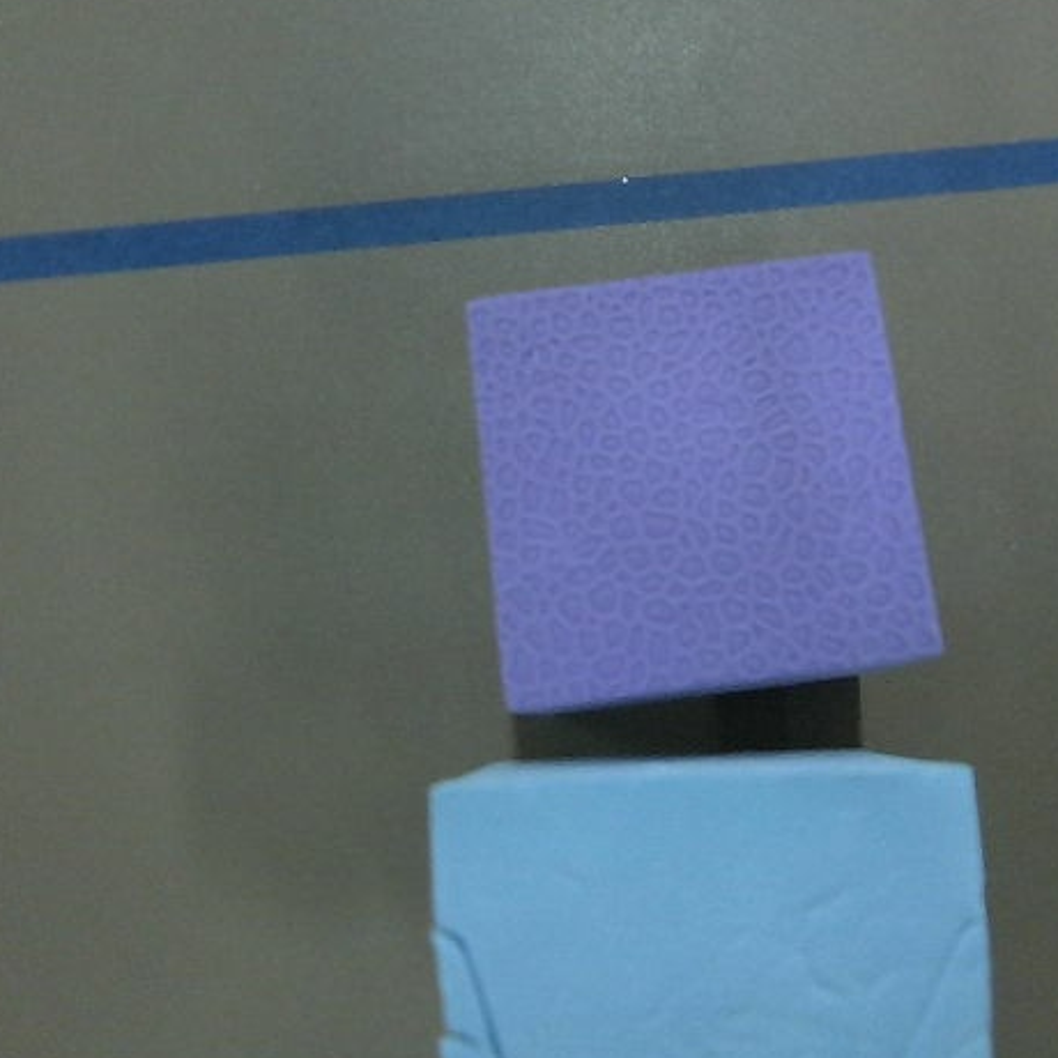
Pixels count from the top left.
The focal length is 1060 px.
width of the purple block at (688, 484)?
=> 6.0 cm, roughly.
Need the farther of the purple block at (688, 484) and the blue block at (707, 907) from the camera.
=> Looks like the purple block.
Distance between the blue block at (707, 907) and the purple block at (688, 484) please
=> They're about 5.6 cm apart.
